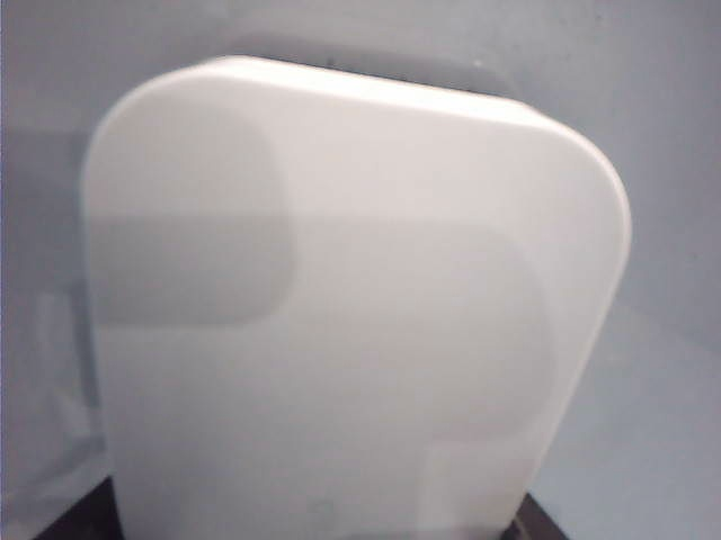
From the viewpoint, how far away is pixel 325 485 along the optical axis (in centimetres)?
7.6

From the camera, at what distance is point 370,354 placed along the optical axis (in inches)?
2.80

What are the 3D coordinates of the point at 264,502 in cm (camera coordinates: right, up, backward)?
(-1.5, -3.4, -7.6)

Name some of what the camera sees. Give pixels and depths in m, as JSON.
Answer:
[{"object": "whiteboard eraser", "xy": [350, 326], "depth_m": 0.070}]

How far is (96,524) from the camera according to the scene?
7.3 centimetres

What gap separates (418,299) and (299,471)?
0.031 meters

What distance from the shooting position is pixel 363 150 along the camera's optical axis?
6.2 centimetres

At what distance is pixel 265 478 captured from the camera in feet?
0.246

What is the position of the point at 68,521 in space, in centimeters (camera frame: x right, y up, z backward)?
(-4.3, -3.6, -7.3)

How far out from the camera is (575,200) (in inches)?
2.61

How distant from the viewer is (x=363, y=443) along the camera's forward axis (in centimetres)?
7.4

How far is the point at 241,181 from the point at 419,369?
0.115 feet

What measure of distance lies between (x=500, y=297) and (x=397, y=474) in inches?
1.20

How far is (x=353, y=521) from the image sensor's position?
78 millimetres
